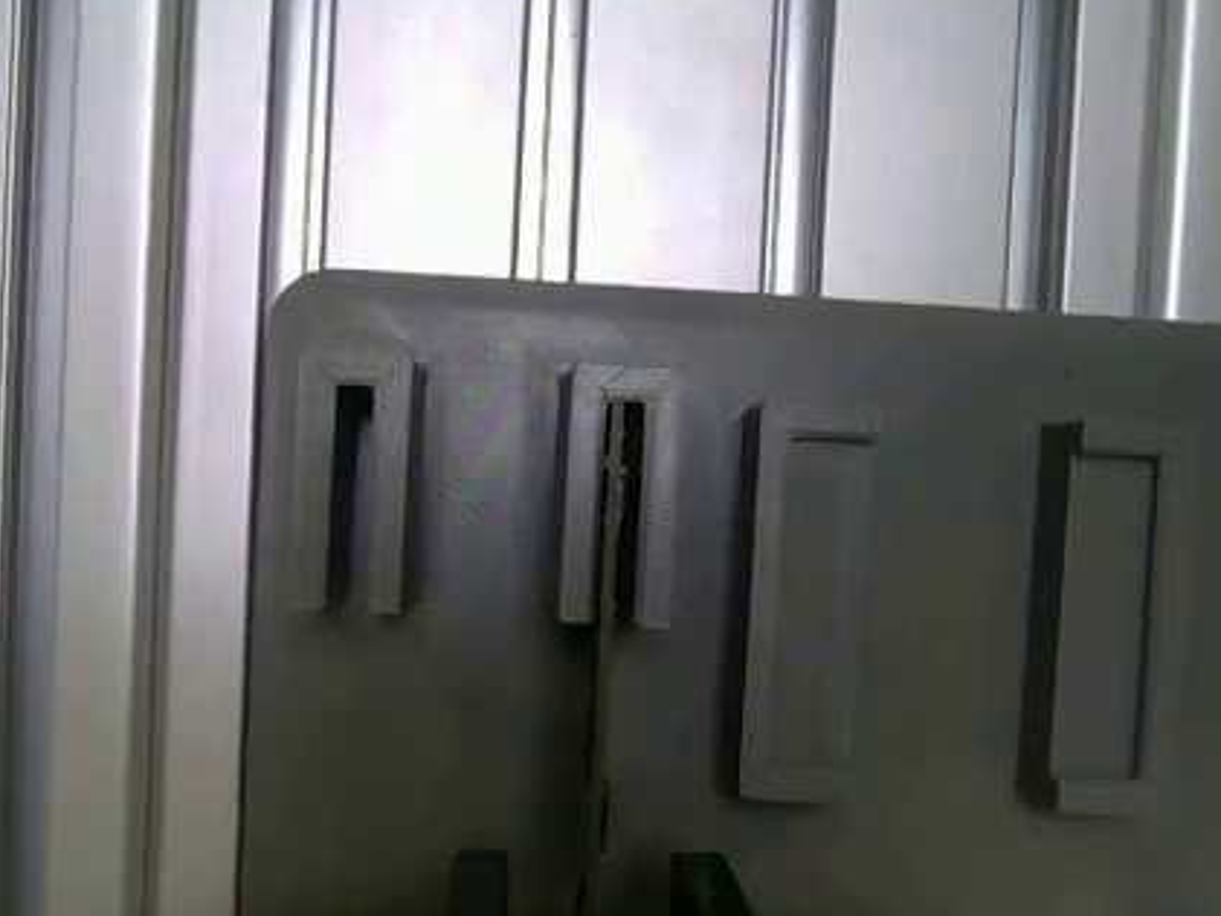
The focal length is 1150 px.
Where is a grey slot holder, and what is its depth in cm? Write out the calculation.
Pixel: (1109, 575)
Endpoints: (1093, 812), (1123, 425)
Apparent size = √((1123 - 1093)² + (812 - 425)²) = 388 px
True size ≈ 5.8 cm
Distance from the camera = focal length × true size / apparent size = 1150 × 5.8 / 388 = 17.2 cm
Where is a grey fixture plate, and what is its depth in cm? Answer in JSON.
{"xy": [859, 743], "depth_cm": 17.6}
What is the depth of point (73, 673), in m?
0.180
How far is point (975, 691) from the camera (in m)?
0.176
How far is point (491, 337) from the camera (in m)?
0.174
